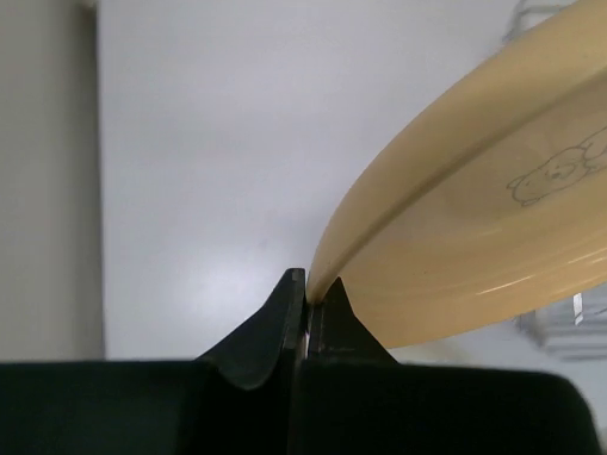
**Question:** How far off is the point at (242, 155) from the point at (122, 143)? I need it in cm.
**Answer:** 12.2

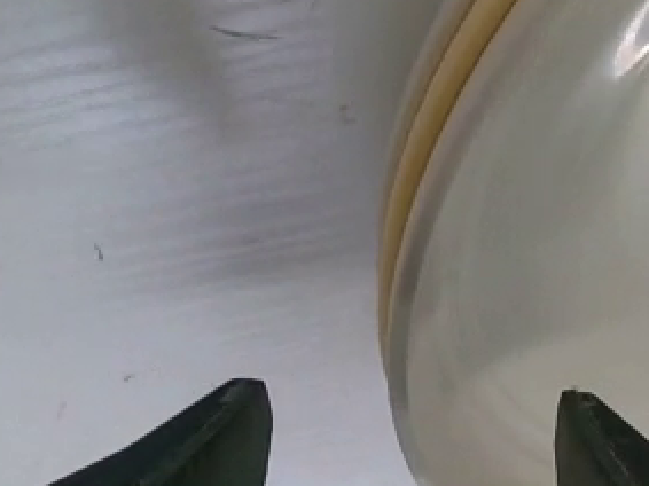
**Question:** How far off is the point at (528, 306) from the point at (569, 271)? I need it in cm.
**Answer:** 1.1

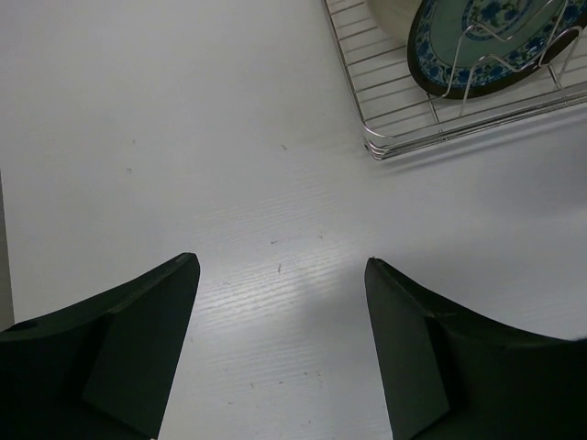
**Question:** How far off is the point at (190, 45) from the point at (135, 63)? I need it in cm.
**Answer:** 6.7

